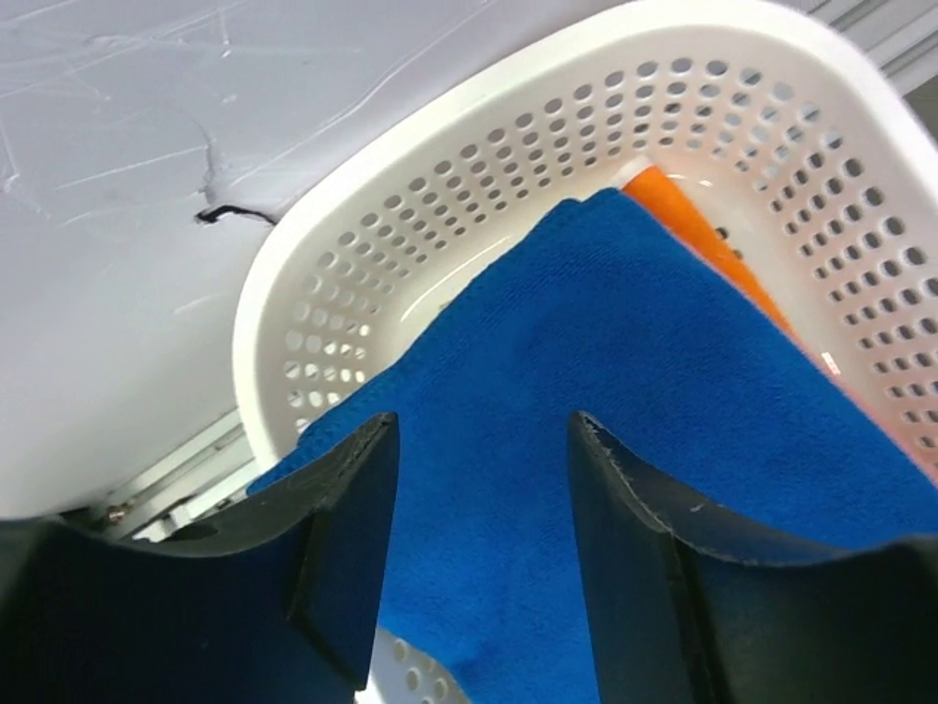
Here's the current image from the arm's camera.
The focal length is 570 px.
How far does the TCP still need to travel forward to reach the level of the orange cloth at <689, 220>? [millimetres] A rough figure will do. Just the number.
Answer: 114
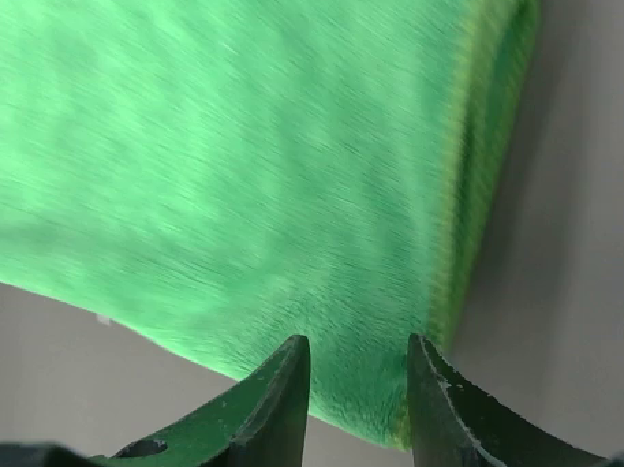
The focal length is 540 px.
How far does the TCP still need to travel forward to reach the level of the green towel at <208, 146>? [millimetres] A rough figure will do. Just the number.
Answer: 60
